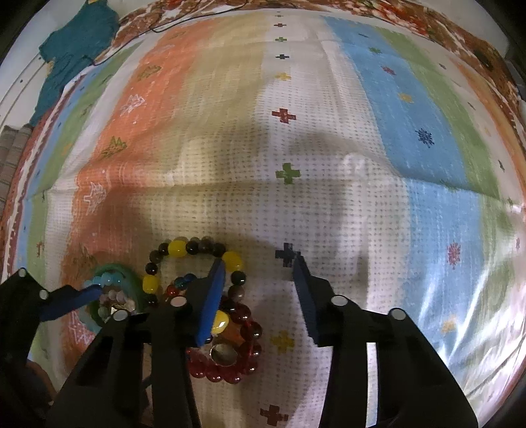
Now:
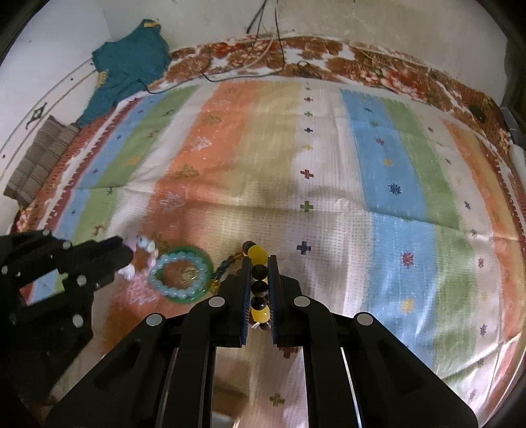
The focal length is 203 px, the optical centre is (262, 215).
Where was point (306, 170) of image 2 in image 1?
[283, 110]
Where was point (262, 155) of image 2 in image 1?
[210, 98]
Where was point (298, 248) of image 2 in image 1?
[278, 255]
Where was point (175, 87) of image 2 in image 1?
[119, 50]
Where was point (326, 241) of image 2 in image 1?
[330, 240]
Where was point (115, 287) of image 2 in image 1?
[59, 324]
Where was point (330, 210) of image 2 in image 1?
[333, 176]
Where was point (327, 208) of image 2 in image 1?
[327, 174]
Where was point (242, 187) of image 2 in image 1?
[177, 153]
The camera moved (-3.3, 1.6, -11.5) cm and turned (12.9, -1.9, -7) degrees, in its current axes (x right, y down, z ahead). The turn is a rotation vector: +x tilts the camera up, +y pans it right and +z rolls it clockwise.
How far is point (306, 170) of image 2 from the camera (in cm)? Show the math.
Match in image 1: (283, 110)
Lens distortion: too large to triangulate
Estimated depth ≈ 28.5 cm
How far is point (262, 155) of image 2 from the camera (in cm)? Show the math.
Match in image 1: (210, 98)
Lens distortion: too large to triangulate
Estimated depth ≈ 30.9 cm
